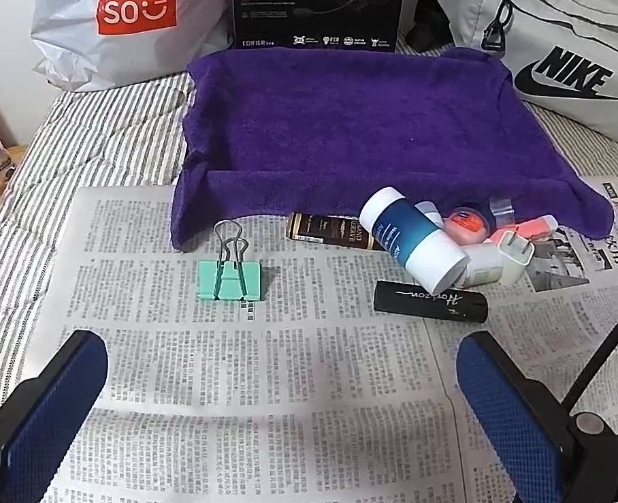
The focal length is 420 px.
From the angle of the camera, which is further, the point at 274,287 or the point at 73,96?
the point at 73,96

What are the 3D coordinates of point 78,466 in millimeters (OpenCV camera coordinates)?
(-129, 128, 192)

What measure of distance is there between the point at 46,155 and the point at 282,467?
14.40 inches

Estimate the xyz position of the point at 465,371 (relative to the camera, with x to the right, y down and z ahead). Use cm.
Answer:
(4.4, 3.4, 10.9)

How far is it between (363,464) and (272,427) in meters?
0.06

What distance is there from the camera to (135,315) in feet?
0.86

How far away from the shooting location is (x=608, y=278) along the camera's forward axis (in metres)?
0.29

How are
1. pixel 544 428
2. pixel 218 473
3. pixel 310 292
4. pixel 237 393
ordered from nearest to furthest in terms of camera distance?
pixel 544 428, pixel 218 473, pixel 237 393, pixel 310 292

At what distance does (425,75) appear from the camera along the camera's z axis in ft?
1.42

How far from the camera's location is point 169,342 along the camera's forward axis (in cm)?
25.2

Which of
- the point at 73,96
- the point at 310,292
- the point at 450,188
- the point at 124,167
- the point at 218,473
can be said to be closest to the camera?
the point at 218,473

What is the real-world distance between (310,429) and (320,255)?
12.7 cm

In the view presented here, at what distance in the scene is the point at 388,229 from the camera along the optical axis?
0.27m

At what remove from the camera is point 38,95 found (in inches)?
22.90

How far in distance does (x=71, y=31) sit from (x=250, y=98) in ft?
0.74

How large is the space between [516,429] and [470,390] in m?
0.03

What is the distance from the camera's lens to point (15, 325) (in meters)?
0.25

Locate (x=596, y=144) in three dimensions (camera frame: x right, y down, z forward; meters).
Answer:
(0.358, -0.121, 0.415)

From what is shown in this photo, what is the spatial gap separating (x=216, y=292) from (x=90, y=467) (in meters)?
0.14

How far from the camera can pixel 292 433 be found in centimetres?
21.7

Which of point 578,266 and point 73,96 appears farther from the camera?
point 73,96

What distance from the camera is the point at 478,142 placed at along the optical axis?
0.39 m
